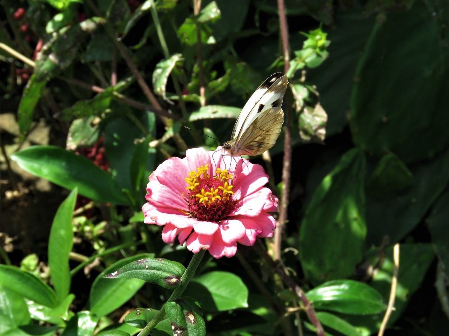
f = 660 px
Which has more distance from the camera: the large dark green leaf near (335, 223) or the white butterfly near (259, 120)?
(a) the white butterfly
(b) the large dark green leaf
b
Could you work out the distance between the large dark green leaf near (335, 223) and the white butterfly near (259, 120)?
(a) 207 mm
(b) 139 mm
b
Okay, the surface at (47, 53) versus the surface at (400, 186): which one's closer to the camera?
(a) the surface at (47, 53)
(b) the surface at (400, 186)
a
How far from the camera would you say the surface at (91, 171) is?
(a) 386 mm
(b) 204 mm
a
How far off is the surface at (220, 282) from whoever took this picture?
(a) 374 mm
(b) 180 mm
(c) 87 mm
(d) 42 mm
a
